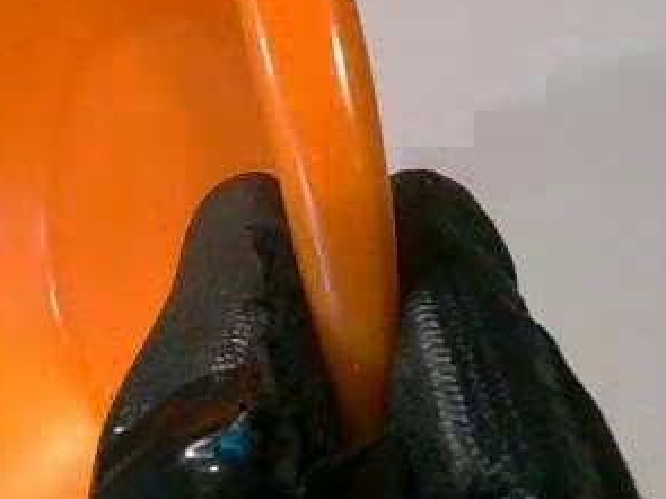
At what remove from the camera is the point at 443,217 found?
75 millimetres

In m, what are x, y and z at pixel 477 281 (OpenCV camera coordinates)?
(0.011, 0.002, 0.070)

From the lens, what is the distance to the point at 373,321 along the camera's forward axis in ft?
0.23

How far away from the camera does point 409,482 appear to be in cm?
6.5

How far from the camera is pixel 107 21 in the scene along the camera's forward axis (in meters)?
0.17

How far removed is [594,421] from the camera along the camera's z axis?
0.07m

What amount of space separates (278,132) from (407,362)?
19 mm

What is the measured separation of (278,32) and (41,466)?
0.15 meters

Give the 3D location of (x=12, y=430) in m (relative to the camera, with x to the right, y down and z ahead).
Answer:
(-0.069, 0.039, 0.198)

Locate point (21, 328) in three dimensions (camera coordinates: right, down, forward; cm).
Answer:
(-6.9, 1.8, 20.2)

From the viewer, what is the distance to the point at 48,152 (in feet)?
0.64

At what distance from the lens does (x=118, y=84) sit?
6.85 inches

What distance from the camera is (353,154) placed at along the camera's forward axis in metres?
0.07

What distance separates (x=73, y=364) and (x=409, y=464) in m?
0.14

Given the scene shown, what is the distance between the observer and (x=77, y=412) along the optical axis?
0.19m

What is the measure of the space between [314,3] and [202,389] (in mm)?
30
